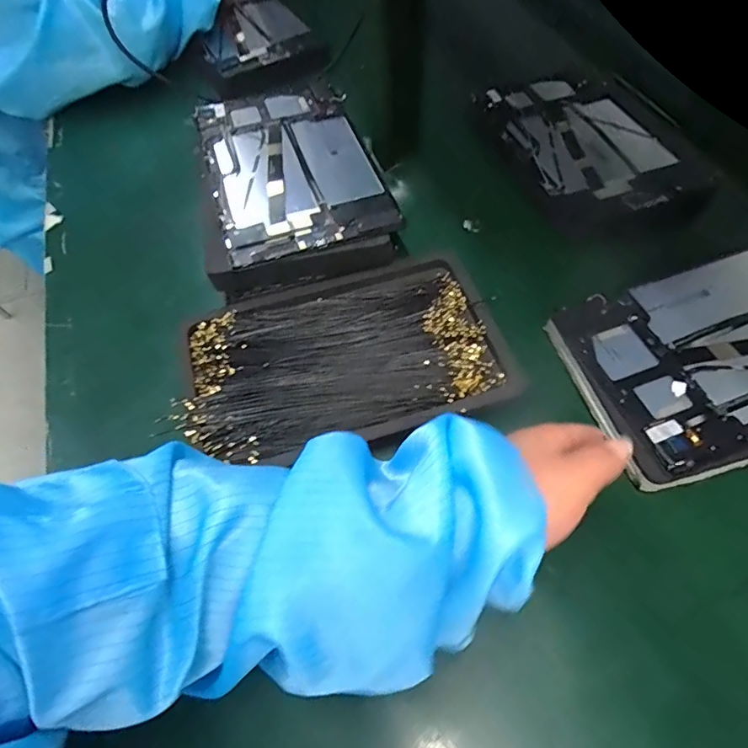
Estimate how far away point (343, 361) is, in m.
0.375
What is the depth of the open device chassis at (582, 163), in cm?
50.7
